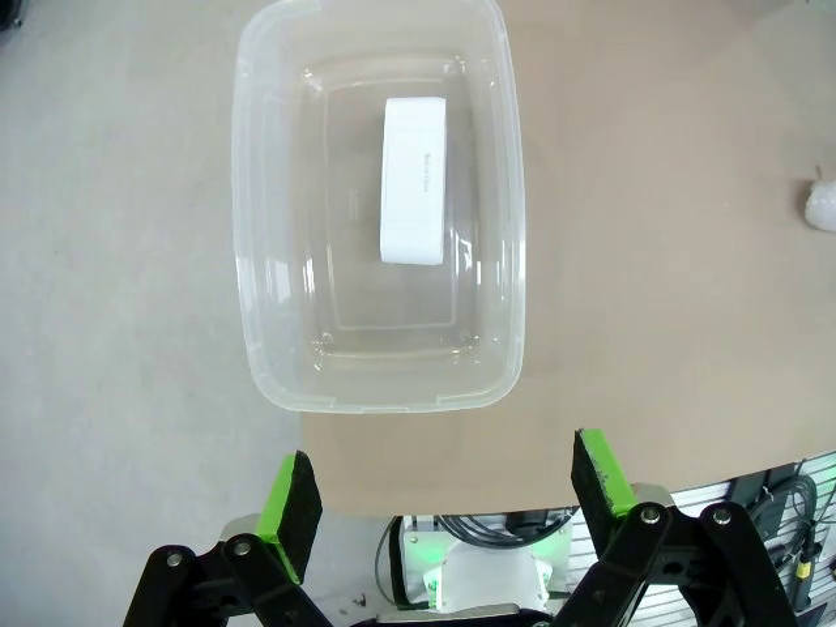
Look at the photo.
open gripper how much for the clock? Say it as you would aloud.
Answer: five centimetres
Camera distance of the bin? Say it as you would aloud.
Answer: thirty-six centimetres
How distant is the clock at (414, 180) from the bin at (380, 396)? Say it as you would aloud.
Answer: seventeen centimetres
